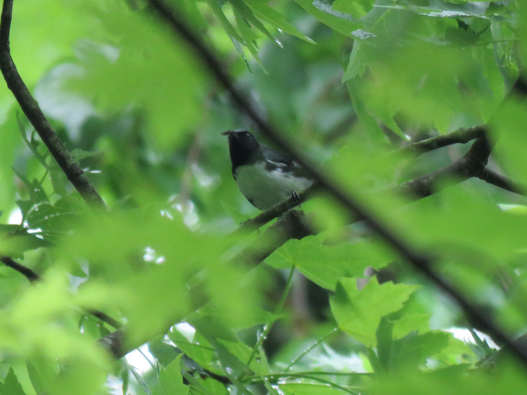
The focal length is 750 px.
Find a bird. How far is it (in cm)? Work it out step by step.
Location: (263, 171)
Edges: (221, 133), (295, 194)
Apparent size = sqrt((295 - 221)^2 + (194 - 133)^2) = 96 px
True size ≈ 6.8 cm
Depth = focal length * true size / apparent size = 750 * 6.8 / 96 = 53.1 cm
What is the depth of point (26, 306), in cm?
24.6
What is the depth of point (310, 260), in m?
0.347
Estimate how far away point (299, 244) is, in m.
0.344
